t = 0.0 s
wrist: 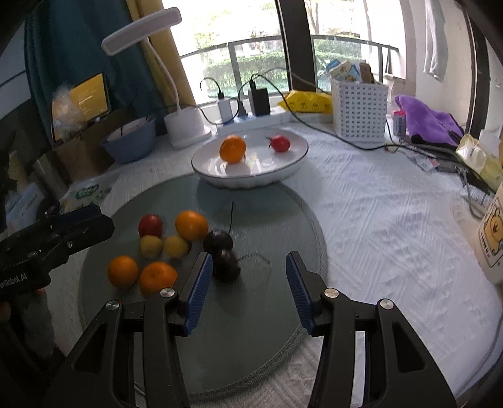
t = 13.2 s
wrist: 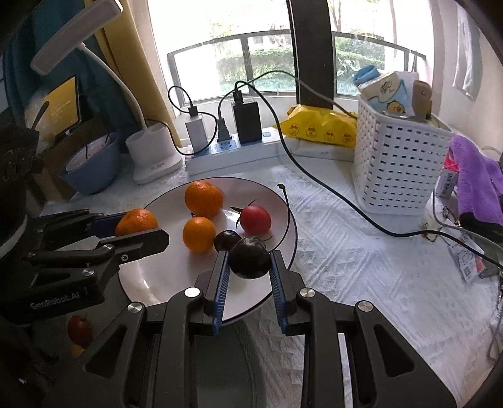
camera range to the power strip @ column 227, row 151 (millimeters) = 294
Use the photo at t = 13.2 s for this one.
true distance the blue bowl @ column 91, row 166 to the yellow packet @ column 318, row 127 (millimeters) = 391
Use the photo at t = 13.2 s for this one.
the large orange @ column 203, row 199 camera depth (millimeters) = 198
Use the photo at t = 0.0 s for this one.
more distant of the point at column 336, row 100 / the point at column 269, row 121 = point at column 269, row 121
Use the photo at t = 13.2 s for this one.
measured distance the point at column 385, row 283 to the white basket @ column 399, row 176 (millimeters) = 105
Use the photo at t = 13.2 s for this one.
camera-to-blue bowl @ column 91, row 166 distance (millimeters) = 260
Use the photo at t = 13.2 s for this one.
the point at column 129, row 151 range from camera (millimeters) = 315
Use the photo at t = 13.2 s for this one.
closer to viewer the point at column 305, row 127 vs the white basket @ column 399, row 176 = white basket @ column 399, row 176
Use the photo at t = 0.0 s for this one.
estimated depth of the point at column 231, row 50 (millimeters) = 1331
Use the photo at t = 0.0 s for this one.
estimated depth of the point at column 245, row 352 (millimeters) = 111
